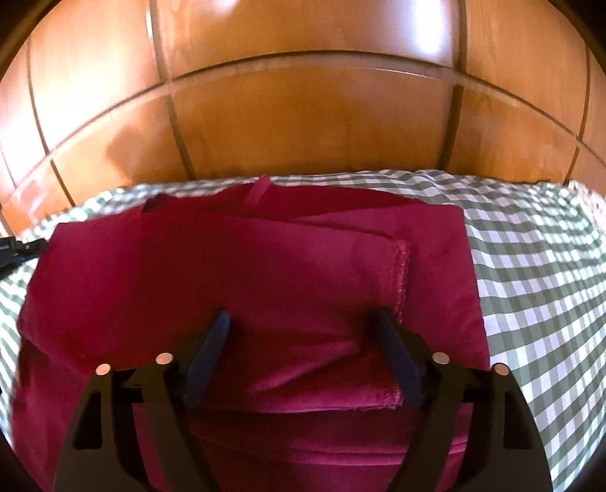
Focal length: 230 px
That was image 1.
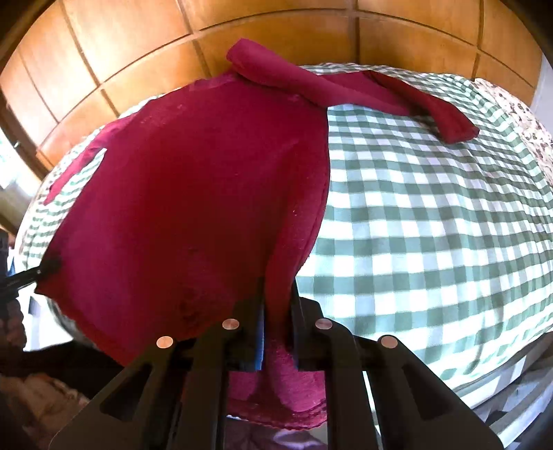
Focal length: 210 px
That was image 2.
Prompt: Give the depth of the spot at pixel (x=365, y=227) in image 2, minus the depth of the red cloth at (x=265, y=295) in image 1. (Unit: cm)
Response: 3.7 centimetres.

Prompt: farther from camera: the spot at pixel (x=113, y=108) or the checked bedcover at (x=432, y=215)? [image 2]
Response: The spot at pixel (x=113, y=108).

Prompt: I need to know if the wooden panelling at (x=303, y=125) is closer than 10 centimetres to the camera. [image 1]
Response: No.

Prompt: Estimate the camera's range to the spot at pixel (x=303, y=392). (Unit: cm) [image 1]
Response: 8.9 centimetres.

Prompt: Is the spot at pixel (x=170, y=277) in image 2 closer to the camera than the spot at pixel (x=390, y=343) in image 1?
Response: No.

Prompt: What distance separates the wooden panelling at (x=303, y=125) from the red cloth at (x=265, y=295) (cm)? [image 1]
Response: 24.9 centimetres.

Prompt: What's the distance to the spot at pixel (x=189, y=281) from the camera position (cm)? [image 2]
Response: 14.7 centimetres.

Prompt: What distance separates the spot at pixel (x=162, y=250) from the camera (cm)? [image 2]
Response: 16.4 centimetres.

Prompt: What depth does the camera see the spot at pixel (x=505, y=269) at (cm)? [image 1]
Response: 15.4 centimetres.

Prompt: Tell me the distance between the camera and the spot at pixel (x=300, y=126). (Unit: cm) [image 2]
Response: 21.2 centimetres.

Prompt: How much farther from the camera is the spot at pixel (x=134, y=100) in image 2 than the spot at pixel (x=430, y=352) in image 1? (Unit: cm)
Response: 41.6 centimetres.

